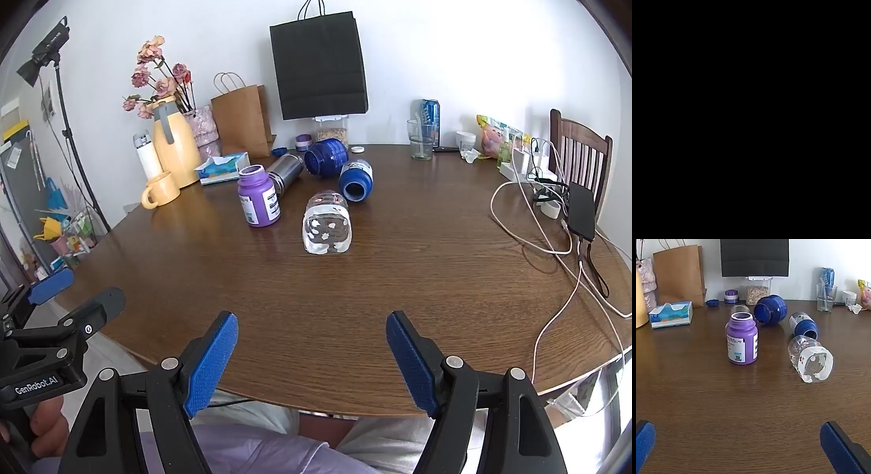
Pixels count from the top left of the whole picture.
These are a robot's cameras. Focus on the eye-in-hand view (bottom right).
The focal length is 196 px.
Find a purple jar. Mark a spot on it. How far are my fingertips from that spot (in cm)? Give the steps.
Where the fingertips would meet: pixel (736, 416), depth: about 13.1 cm
Purple jar: pixel (742, 339), depth: about 37.6 cm
Forward = object depth - fingertip depth = 37.6 - 13.1 = 24.5 cm
Right of the fingertips: about 1.1 cm
Down from the fingertips: about -8.4 cm
Distance = sqrt(forward^2 + right^2 + down^2) = sqrt(24.5^2 + 1.1^2 + (-8.4)^2) = 25.9 cm
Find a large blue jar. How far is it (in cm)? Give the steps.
Location: (770, 310)
Edge pixels: (766, 296), (774, 324)
Span in the image = sqrt((774 - 766)^2 + (324 - 296)^2) = 29 px
Real span: about 8.6 cm
Depth = focal length * real span / span in the image = 196 * 8.6 / 29 = 58.1 cm
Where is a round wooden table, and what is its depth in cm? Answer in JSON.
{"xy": [707, 411], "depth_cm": 30.7}
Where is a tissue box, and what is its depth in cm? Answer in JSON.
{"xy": [672, 315], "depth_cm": 58.0}
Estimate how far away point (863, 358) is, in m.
0.417
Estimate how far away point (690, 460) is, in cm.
23.2
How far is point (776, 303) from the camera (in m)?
0.533
